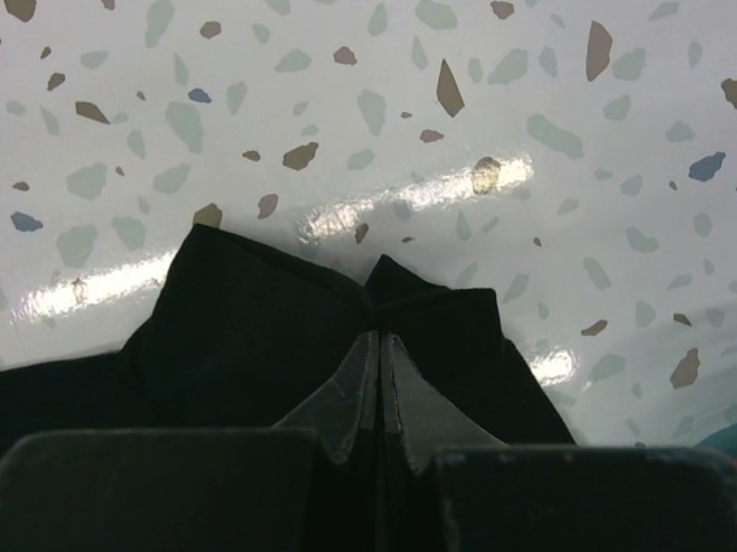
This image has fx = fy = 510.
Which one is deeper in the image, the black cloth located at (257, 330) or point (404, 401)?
the black cloth located at (257, 330)
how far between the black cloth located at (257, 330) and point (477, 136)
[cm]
14.5 centimeters
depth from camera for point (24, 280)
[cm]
26.3 centimeters
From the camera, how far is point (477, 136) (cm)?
25.1 centimeters
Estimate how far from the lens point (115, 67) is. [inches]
9.9 inches
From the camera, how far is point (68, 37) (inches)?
9.9 inches
